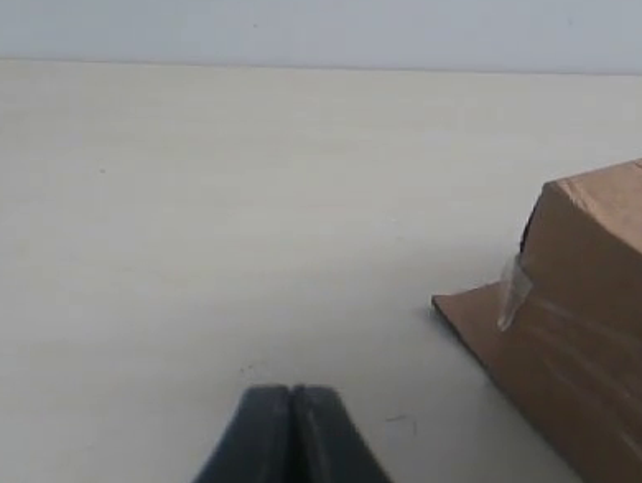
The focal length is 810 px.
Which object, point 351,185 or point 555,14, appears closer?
point 351,185

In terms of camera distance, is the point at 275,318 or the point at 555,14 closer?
the point at 275,318

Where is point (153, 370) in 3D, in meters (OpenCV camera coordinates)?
(-0.078, 0.060, 0.375)

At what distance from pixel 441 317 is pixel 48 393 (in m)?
0.19

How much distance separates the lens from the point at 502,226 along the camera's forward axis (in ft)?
1.61

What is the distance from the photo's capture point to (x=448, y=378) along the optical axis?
38.1 cm

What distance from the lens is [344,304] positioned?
16.60 inches

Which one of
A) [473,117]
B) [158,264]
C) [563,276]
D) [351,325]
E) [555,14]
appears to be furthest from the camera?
[555,14]

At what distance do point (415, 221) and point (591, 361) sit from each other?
0.616 ft

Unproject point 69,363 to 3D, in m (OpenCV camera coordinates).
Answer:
(-0.117, 0.057, 0.376)

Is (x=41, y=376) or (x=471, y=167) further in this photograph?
(x=471, y=167)

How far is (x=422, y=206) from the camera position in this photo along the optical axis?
504mm

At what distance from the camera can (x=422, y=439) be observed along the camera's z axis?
13.76 inches

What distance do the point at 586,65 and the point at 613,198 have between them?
16.00 inches

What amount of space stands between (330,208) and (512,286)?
169 millimetres

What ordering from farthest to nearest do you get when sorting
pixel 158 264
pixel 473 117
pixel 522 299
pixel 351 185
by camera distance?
pixel 473 117, pixel 351 185, pixel 158 264, pixel 522 299

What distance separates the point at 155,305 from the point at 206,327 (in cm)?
3.1

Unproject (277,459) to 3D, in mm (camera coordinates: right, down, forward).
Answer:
(-5, 25, 94)

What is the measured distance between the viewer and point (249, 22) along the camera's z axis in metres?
0.65

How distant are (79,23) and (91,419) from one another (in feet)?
1.31

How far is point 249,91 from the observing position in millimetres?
632

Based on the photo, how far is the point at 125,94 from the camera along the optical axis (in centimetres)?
61.6

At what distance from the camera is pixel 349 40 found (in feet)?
2.18
